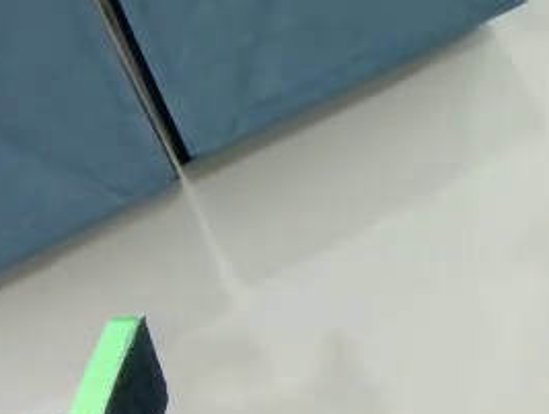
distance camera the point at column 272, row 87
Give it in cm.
About 38.4 cm

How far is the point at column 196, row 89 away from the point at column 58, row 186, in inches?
About 3.4 in

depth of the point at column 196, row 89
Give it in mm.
About 379 mm

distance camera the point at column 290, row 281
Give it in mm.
About 426 mm

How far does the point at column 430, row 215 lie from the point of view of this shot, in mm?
About 437 mm

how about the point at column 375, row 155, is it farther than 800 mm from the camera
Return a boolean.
False

